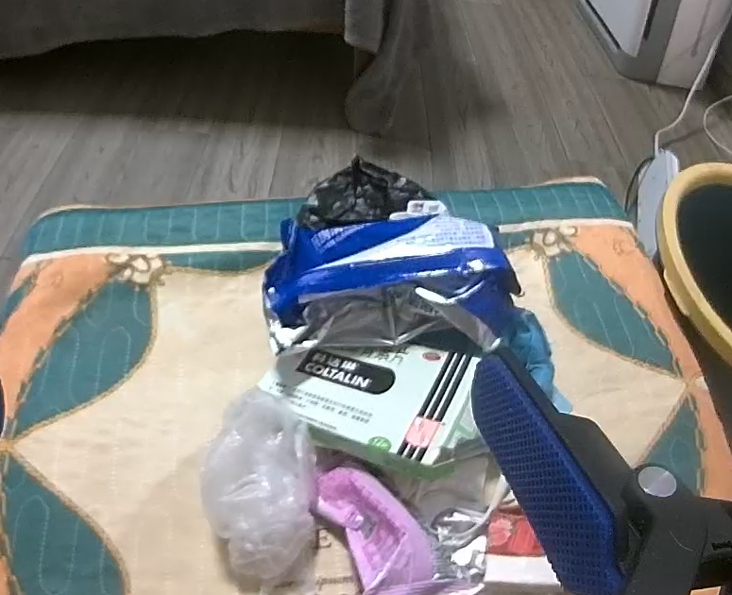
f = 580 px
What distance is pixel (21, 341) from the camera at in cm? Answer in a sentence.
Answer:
Pixel (21, 341) sits 36.0 cm from the camera.
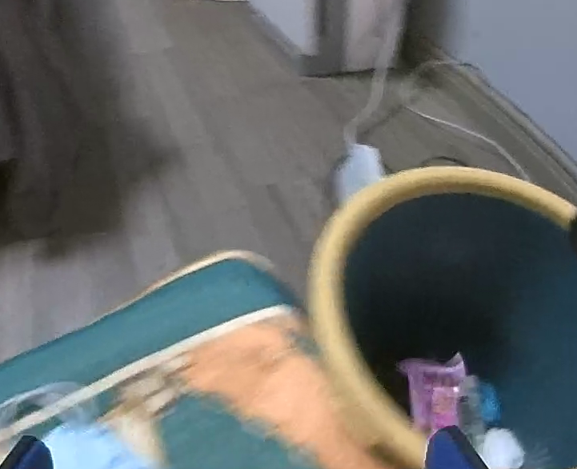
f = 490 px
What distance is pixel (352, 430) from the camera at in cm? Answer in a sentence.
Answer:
Pixel (352, 430) sits 25.3 cm from the camera.
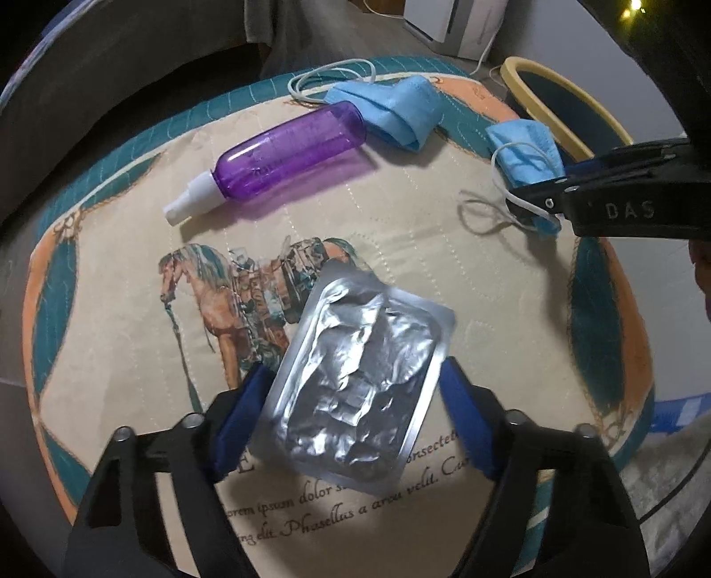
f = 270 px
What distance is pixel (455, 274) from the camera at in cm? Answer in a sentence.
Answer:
Pixel (455, 274) sits 13.6 cm from the camera.
